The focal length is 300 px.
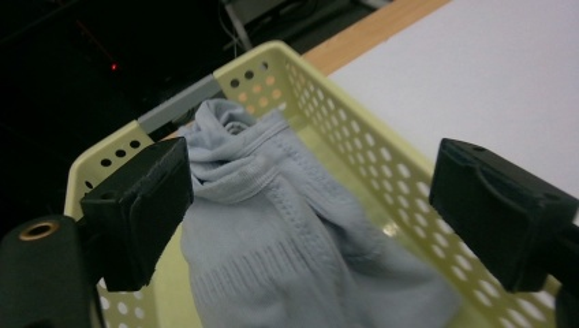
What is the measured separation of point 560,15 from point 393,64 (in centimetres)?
15.6

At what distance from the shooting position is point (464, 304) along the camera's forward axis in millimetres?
165

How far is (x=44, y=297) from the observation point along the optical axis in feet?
0.155

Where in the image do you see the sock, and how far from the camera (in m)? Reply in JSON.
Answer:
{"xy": [273, 231], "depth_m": 0.136}

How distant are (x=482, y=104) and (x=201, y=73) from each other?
1721 mm

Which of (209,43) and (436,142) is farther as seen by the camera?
(209,43)

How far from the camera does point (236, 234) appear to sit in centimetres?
14.6

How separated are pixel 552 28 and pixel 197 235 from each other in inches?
14.18

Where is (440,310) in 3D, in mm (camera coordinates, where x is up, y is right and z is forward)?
(-73, 76, 147)

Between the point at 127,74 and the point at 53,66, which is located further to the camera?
the point at 127,74

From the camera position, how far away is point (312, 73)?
21.6 cm

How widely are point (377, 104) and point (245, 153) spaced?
17.1cm

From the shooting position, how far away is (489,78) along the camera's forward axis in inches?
10.47

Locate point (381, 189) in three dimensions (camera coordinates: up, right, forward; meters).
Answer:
(-0.017, 0.063, 0.203)

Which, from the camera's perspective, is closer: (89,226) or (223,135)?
(89,226)

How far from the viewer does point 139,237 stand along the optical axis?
6.9 centimetres

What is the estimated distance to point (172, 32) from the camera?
1.527 metres

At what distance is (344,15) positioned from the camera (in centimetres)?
170.4

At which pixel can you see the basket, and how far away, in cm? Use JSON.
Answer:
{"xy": [355, 129], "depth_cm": 19.1}
